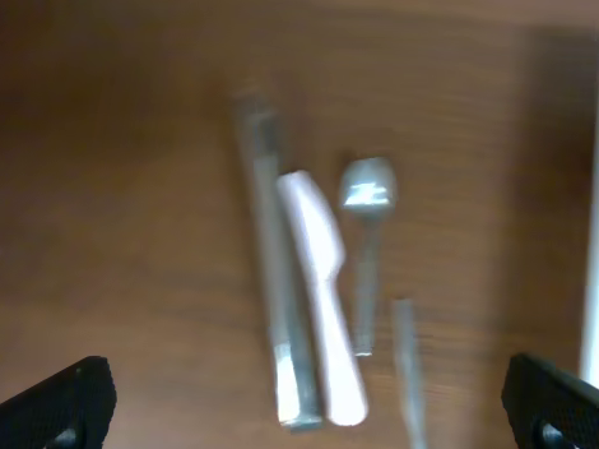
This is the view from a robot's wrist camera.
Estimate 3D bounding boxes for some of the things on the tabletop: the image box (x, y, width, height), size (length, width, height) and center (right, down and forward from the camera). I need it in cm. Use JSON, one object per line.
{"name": "metal spoon", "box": [340, 158, 56, 198], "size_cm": [12.9, 3.6, 2.4], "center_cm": [4.8, 2.2, 27.7]}

